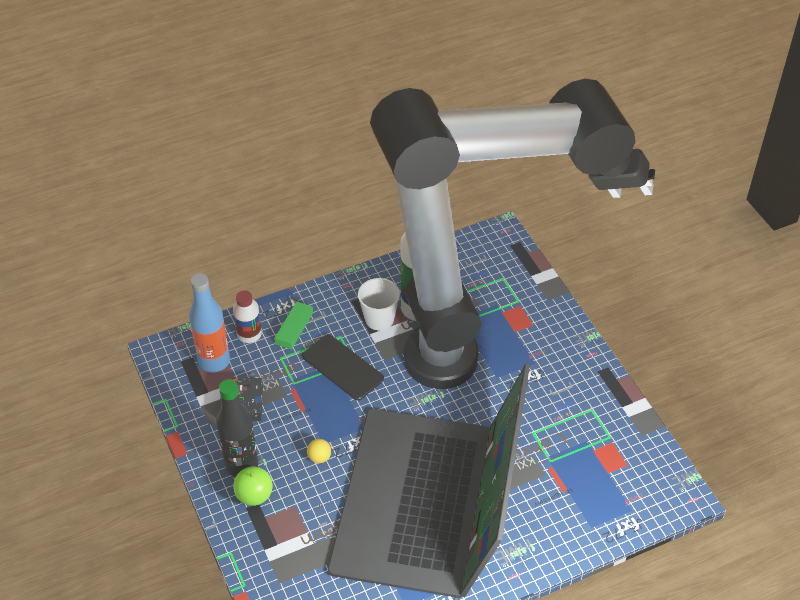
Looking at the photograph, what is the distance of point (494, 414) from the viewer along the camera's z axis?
7.878 ft

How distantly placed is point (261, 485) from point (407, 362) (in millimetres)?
376

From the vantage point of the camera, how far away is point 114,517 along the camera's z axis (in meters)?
3.217

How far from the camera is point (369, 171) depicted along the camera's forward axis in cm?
398.3

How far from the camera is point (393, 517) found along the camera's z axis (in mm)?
2250

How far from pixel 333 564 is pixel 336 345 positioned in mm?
465

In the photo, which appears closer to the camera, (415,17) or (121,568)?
(121,568)

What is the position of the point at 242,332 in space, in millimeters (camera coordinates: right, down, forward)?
(-298, 61, 2486)

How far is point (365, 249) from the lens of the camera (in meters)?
3.780

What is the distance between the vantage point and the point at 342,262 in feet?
12.296

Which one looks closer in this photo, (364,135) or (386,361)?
(386,361)

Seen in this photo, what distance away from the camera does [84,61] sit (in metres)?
4.313

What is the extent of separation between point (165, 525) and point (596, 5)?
2.372 metres

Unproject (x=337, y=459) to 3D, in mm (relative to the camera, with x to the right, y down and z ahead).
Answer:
(-111, 284, 2340)

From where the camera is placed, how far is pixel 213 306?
235.0 cm

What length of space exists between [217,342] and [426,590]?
0.599 m
